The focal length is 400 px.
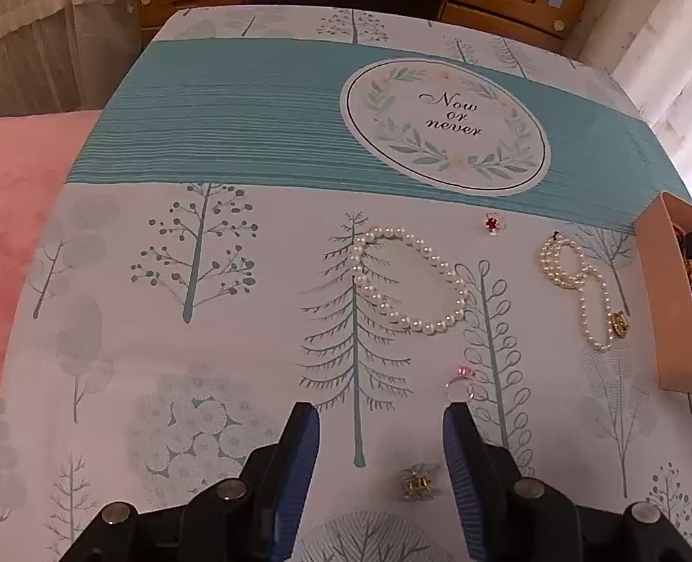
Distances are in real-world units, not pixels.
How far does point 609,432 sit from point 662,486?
0.069m

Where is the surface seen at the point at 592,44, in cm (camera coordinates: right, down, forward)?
(55.9, -57.3, 68.8)

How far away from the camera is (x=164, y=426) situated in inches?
7.36

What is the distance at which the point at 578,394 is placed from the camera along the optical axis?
8.49 inches

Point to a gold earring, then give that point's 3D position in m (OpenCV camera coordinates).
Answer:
(417,483), at (0.034, 0.101, 0.179)

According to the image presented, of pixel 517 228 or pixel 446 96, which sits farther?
pixel 446 96

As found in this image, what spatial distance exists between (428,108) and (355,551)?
1.129ft

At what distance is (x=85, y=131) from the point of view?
1.513 ft

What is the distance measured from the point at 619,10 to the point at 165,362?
1.003 metres

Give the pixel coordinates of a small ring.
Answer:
(460, 383)

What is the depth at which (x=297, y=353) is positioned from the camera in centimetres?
21.5

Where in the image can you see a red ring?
(492,222)

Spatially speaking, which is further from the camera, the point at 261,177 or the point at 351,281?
the point at 261,177

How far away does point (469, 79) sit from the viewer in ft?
1.233

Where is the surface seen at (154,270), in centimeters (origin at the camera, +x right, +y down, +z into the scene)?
(-12.0, -0.8, 23.1)

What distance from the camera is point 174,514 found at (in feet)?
0.238

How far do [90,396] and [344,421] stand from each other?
147 mm

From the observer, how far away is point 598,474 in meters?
0.190

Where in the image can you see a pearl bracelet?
(409, 278)

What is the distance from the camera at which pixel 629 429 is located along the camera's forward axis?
20.5 cm

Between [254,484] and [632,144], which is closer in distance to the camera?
[254,484]

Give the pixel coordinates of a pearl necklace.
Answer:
[586,289]
